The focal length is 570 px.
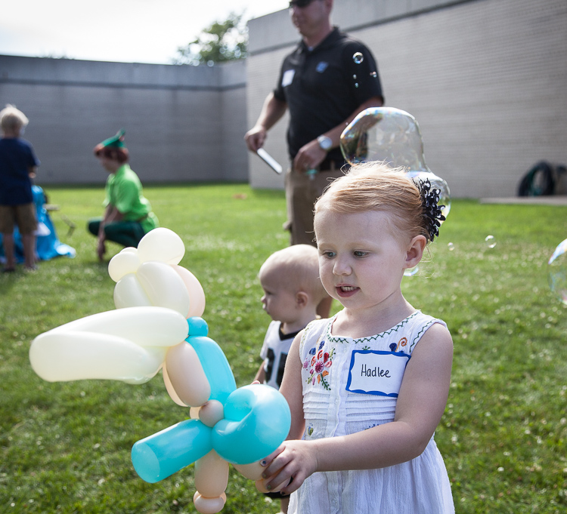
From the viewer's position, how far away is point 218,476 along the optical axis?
1.17m

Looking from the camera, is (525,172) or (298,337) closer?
(298,337)

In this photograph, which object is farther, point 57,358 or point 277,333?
point 277,333

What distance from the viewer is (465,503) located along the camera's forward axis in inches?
90.7

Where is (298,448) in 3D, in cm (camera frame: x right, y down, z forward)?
(3, 39, 113)

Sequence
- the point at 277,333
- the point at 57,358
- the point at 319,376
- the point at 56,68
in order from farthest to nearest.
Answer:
the point at 56,68, the point at 277,333, the point at 319,376, the point at 57,358

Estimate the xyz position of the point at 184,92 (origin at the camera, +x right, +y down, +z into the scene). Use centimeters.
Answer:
(-533, -891, 3055)

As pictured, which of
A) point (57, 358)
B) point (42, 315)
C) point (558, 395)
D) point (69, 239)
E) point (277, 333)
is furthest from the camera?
point (69, 239)

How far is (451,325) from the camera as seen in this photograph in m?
4.39

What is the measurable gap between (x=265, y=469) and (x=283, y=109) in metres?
3.12

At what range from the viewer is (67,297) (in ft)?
18.6

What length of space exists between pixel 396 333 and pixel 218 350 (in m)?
0.44

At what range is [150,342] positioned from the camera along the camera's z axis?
1.10m

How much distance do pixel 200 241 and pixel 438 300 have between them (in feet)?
15.9

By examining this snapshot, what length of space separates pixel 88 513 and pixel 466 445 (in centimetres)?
173

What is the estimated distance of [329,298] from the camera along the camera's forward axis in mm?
2850

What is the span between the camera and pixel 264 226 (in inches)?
420

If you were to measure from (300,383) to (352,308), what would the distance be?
11.6 inches

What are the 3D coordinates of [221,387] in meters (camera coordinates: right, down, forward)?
(-0.13, 0.27, 1.17)

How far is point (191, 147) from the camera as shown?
103 ft

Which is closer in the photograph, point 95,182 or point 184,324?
point 184,324

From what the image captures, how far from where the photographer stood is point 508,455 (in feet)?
8.55

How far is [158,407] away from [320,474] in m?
2.01
